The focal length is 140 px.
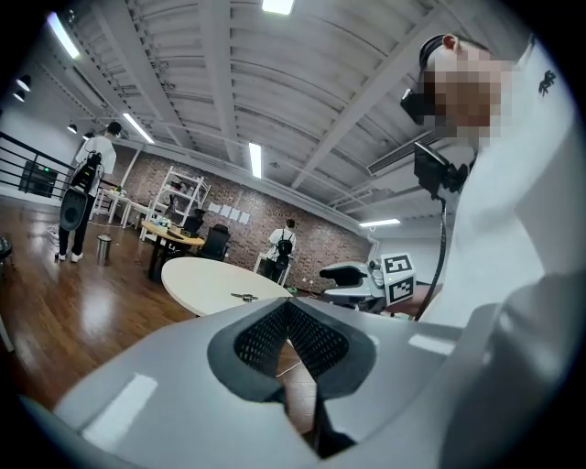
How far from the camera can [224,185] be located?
3152mm

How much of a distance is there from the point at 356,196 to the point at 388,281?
3028 mm

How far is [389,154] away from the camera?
1.352 meters

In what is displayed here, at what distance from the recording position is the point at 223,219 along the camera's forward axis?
3161mm

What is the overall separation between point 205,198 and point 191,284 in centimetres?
312.3

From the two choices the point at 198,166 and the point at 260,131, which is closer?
the point at 260,131

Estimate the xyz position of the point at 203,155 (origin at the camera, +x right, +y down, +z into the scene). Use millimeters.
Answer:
(-1948, -1758, 2584)

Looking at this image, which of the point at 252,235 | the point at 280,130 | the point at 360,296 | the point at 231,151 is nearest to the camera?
the point at 360,296

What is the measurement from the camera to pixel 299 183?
303.6cm

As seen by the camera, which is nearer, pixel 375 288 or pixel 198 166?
pixel 375 288

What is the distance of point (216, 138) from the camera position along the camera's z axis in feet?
7.790

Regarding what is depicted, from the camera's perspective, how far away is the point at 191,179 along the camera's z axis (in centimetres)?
244.0

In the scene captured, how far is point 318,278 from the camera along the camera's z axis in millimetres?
3650

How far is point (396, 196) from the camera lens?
202.2 centimetres

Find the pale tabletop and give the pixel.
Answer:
(206, 282)

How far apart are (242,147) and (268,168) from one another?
2.458ft

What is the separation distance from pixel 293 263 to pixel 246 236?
134.9cm

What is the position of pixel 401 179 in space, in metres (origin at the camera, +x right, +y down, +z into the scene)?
(1.487, -0.713, 1.496)
